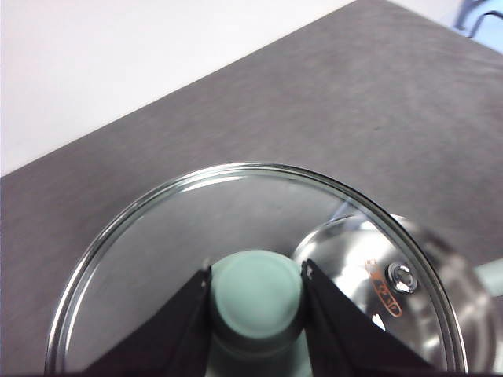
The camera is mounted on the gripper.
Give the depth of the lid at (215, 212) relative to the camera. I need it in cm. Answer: 17.1 cm
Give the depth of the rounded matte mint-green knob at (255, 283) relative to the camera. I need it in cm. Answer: 10.4 cm
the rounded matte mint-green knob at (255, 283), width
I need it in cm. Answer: 2.5 cm
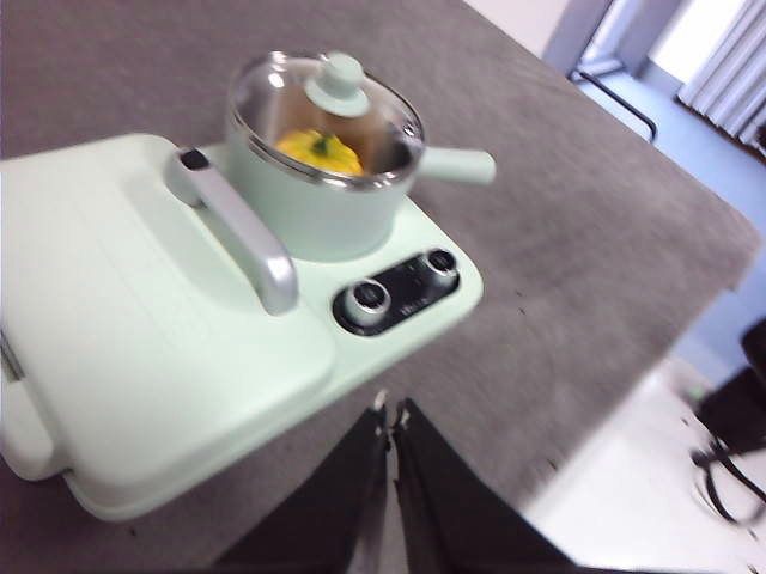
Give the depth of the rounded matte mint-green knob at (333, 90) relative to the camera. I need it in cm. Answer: 40.5 cm
